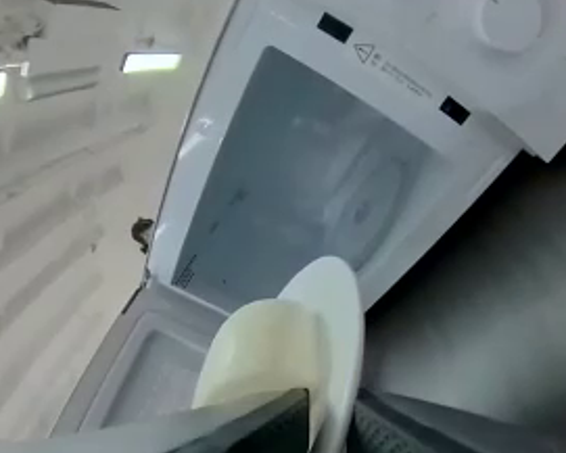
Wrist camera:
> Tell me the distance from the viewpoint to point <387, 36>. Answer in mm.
170 millimetres
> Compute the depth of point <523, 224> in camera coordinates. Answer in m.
0.194 metres
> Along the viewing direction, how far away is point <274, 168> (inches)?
22.0 inches
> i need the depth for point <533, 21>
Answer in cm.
12.3 centimetres
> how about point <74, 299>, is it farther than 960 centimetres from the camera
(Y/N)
N
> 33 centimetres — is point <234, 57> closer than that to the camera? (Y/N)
Y
